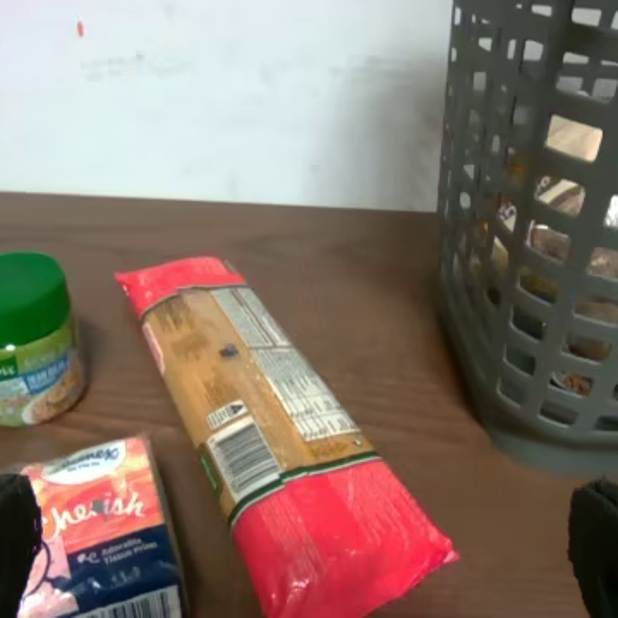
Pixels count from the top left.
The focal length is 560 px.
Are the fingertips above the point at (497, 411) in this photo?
No.

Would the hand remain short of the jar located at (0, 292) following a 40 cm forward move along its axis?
No.

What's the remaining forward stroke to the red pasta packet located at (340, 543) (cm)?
9.9 cm or so.

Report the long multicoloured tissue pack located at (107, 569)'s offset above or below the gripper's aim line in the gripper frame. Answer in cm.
Go 10.1 cm down.

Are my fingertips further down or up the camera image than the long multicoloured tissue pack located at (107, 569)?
The fingertips are further up in the camera image.

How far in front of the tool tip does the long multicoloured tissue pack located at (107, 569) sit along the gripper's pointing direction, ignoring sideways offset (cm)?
About 6.8 cm, forward only.

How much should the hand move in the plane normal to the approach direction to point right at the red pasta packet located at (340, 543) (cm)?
You'd move 1.6 cm to the right and 12.2 cm down.

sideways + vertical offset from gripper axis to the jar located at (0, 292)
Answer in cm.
The alignment correction needed for the jar located at (0, 292) in the gripper's frame is 15.9 cm to the left and 4.7 cm down.

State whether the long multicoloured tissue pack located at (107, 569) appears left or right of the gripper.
Hmm, left.

